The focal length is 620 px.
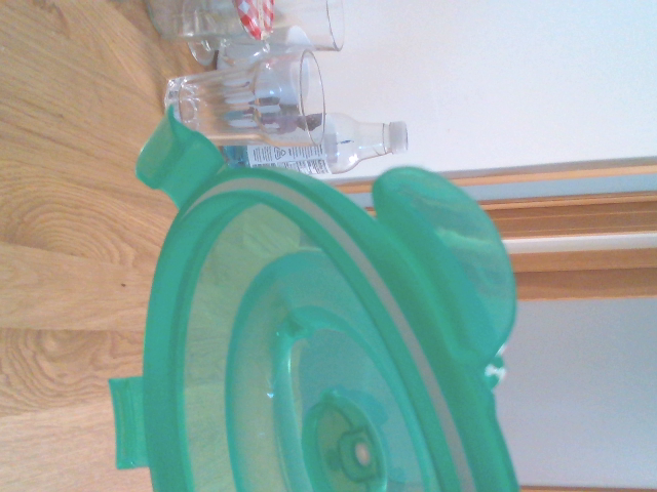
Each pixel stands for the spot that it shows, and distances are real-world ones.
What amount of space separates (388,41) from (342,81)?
10.5cm

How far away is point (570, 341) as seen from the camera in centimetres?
196.5

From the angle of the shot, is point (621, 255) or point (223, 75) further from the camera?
point (621, 255)

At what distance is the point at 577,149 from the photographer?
3.385ft

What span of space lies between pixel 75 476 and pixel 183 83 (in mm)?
356

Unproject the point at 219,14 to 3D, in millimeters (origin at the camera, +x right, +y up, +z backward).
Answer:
(-98, 199, -552)

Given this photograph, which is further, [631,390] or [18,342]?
[631,390]

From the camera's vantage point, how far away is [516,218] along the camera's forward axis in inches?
70.47

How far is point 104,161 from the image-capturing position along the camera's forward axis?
0.49 meters

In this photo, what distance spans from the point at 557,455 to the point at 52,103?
6.247 ft

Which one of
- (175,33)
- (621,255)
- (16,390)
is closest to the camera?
(16,390)

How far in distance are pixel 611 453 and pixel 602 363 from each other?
26.8cm

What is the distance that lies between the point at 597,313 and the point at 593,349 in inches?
4.43

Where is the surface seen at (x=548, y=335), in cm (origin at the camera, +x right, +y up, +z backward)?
(68.8, -30.1, -197.3)

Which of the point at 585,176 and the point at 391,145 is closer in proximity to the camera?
the point at 391,145

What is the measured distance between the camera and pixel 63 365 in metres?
0.43

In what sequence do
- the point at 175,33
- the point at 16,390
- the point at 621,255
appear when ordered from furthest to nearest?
the point at 621,255 > the point at 175,33 > the point at 16,390

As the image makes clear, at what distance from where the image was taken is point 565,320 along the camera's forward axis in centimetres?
196.8

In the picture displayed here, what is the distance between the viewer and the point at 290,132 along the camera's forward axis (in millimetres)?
569

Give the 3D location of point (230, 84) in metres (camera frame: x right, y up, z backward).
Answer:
(-0.093, 0.146, -0.583)

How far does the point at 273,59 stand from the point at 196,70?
0.372ft

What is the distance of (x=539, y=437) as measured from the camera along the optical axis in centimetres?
195.7

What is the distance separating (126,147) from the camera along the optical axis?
52.3 centimetres
